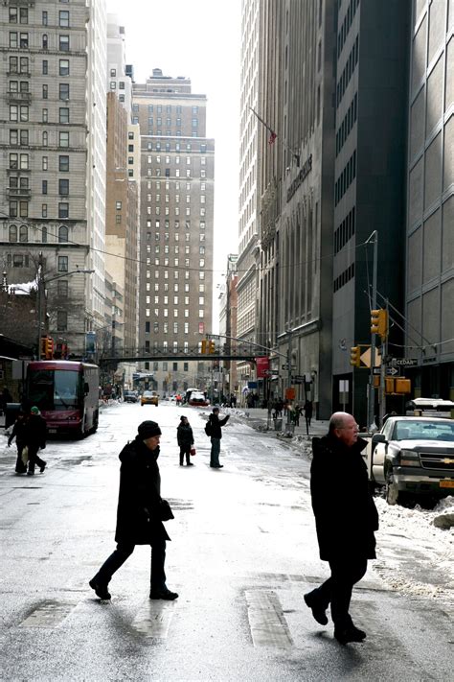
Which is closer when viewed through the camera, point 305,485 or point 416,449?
point 416,449

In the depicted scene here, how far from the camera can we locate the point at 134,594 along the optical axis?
966 centimetres

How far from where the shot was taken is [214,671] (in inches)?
269

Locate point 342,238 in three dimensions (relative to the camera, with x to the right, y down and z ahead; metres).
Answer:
(7.86, -6.98, 66.69)

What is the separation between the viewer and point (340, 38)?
69.9 meters

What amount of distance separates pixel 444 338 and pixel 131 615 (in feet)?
125

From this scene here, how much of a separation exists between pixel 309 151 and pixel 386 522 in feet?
218

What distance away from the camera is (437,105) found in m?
48.1

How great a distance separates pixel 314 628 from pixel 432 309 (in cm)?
4121

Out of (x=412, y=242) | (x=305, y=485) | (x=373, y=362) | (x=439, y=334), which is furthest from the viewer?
(x=412, y=242)

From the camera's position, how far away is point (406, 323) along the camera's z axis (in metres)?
55.5

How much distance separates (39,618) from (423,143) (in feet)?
151

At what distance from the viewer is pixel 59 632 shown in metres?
7.94

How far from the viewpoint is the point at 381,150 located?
59.1 m

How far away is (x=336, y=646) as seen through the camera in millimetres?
7777

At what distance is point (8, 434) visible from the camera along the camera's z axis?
1633 inches

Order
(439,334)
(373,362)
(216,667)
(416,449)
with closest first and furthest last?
1. (216,667)
2. (416,449)
3. (373,362)
4. (439,334)

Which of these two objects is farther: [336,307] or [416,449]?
[336,307]

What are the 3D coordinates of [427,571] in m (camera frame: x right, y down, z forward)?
(2.38, 2.73, 11.62)

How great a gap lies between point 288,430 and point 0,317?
3232cm

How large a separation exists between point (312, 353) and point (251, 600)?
66.5 meters

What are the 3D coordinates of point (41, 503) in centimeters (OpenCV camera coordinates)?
(-347, 303, 1836)

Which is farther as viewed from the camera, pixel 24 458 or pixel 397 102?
pixel 397 102
